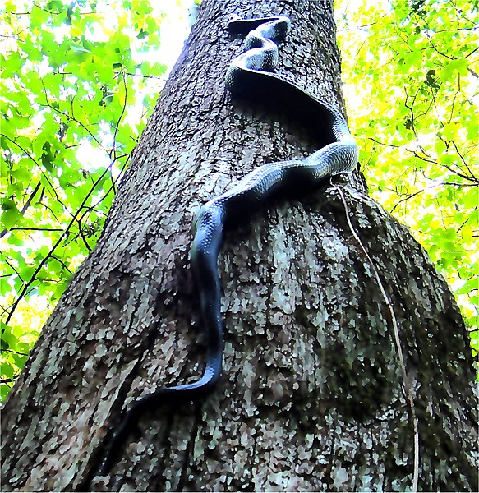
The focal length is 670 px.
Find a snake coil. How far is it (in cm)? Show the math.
Position in the image: (246, 196)
Edge pixels: (105, 472), (289, 22)
Span in pixels = sqrt((289 - 105)^2 + (472 - 22)^2) = 486 px
Actual span: about 85.0 cm
Distance = focal length * actual span / span in pixels = 670 * 85.0 / 486 = 117.2 cm
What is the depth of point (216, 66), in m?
1.538
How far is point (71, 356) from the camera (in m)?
0.956
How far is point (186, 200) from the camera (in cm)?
113.9
